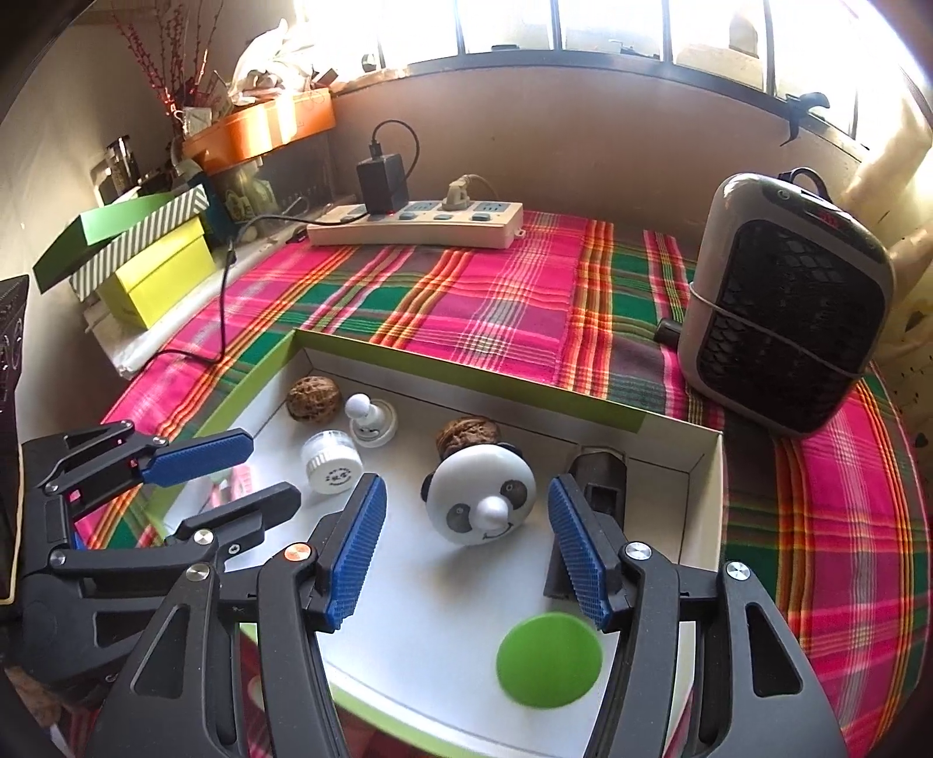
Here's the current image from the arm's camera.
[request] To touch the power strip, would the camera have to travel farther than the white panda-face toy is from it?
[reply] yes
[request] Reading the image from its top edge downward, does the white panda-face toy come before the power strip?
[reply] no
[request] Using a depth slice that isolates whichever of the white panda-face toy and the power strip is nearer, would the slice exclude the power strip?
[reply] yes
